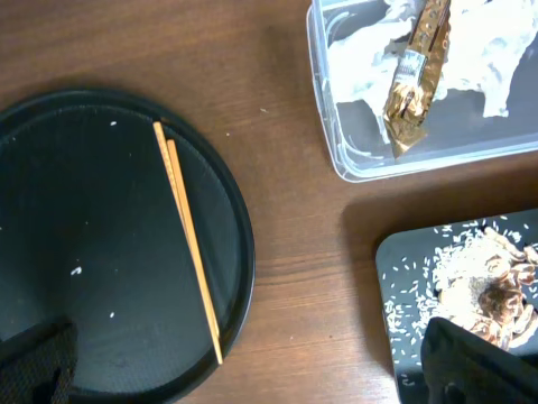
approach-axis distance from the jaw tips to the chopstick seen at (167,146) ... 30.5cm.
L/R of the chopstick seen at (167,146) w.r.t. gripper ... Left.
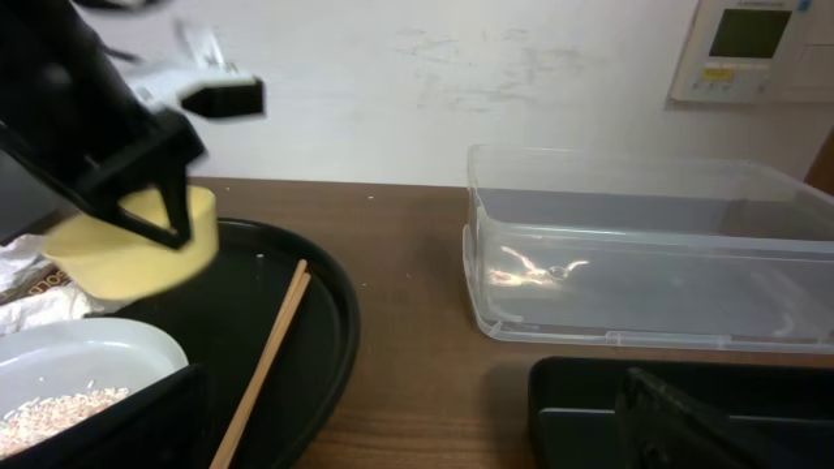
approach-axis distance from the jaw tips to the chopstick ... 23.1cm.
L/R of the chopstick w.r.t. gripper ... Left.
